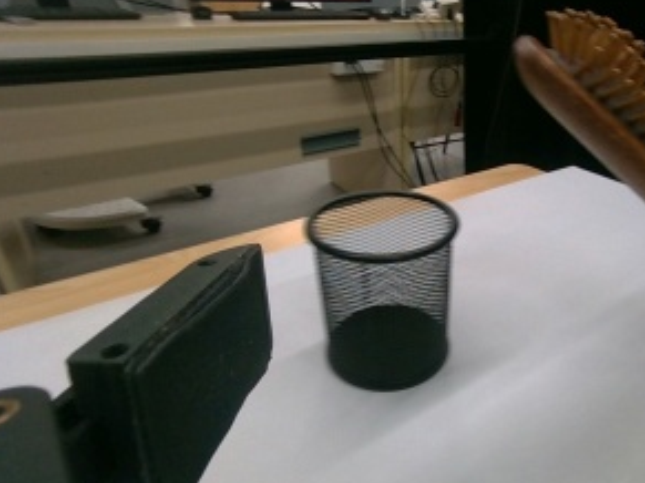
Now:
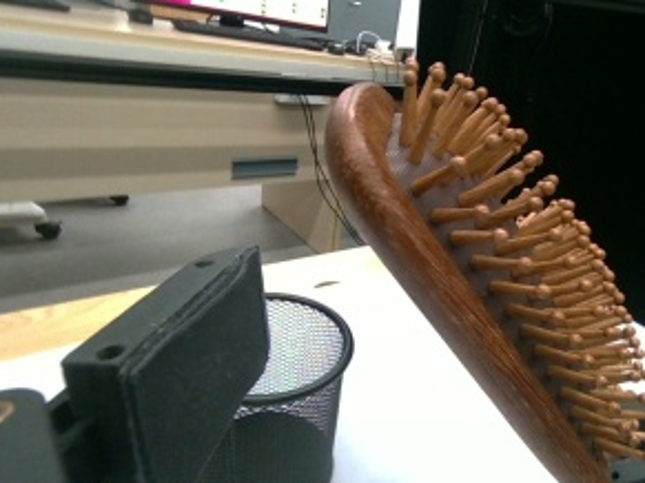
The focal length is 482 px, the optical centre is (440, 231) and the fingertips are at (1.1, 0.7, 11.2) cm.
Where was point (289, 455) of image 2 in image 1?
[404, 335]
